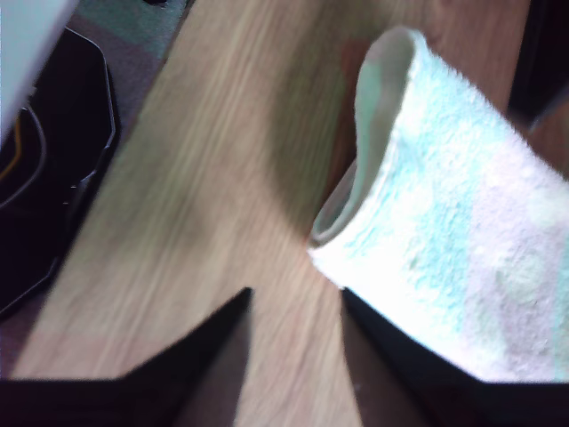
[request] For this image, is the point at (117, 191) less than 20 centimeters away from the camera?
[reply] yes
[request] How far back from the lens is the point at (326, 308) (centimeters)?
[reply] 17.1 centimeters
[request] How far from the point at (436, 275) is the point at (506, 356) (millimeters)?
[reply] 85 millimeters
